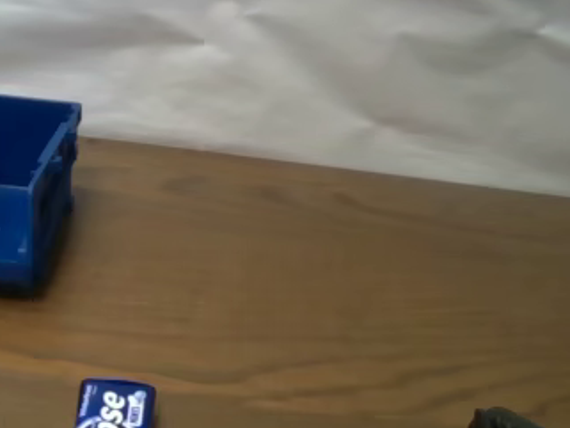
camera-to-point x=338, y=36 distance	58.1 centimeters
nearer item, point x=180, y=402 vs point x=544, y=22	point x=180, y=402
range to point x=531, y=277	52.4 centimeters
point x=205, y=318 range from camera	38.2 centimeters
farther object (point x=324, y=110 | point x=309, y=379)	point x=324, y=110
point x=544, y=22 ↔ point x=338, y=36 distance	19.4 centimeters
